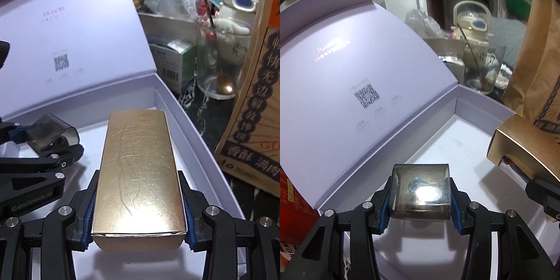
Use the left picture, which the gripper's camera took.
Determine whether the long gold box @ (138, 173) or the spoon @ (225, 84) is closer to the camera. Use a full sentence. Of the long gold box @ (138, 173) and the spoon @ (225, 84), the lower depth value goes to the long gold box.
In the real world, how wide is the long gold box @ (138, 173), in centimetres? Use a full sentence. The long gold box @ (138, 173) is roughly 4.3 cm across.
